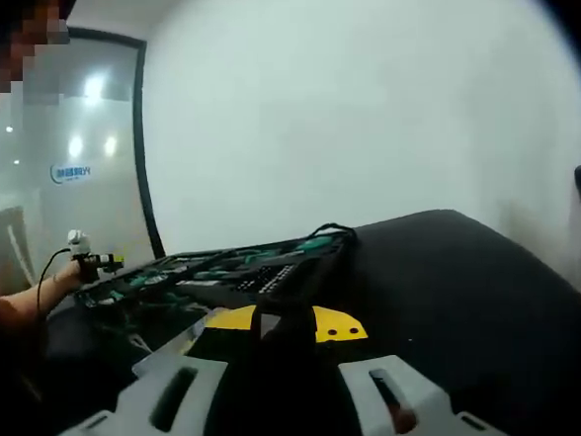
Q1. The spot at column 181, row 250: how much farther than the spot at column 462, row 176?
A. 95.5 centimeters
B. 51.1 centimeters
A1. B

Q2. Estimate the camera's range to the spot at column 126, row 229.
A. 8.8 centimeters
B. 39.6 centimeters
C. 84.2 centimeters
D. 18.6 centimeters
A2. C

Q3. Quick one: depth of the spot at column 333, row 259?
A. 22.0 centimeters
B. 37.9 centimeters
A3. A

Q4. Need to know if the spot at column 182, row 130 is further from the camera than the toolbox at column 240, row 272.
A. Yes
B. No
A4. A

